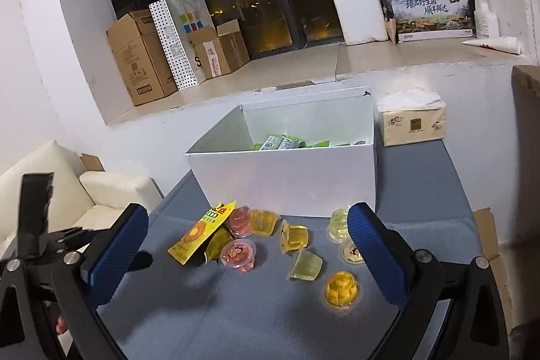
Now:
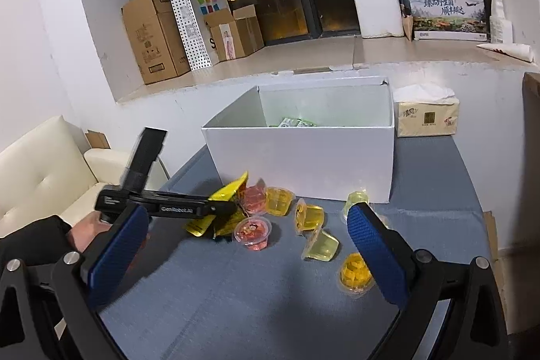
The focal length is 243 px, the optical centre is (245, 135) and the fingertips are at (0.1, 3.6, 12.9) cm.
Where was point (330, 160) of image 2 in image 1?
[311, 180]
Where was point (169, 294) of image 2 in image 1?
[161, 315]
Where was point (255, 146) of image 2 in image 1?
[239, 170]
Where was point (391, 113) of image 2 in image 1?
[374, 126]
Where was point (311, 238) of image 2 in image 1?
[296, 257]
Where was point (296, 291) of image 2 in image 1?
[283, 310]
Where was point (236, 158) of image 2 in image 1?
[221, 182]
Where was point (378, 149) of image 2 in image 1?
[360, 167]
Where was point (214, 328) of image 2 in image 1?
[205, 347]
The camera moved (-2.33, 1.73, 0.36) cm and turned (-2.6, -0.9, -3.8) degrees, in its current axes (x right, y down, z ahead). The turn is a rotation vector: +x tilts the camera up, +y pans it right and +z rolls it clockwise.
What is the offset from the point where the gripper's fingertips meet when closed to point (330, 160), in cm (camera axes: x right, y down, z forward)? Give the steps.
Same point in image 1: (311, 180)
Lens distortion: too large to triangulate
Depth: about 29.5 cm
Right of the camera: about 10.9 cm
Down from the camera: about 3.1 cm
From the fingertips = (right, down, depth) - fingertips = (10.9, 3.1, 29.5) - (0.1, 3.6, 12.9) = (10.8, -0.5, 16.6) cm
Between the fingers? no
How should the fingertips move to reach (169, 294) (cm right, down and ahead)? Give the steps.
Same point in image 1: (161, 315)
Lens distortion: too large to triangulate
Depth: about 24.8 cm
Right of the camera: about -9.6 cm
Down from the camera: about 20.0 cm
From the fingertips = (right, down, depth) - fingertips = (-9.6, 20.0, 24.8) - (0.1, 3.6, 12.9) = (-9.7, 16.4, 11.9) cm
Between the fingers? no
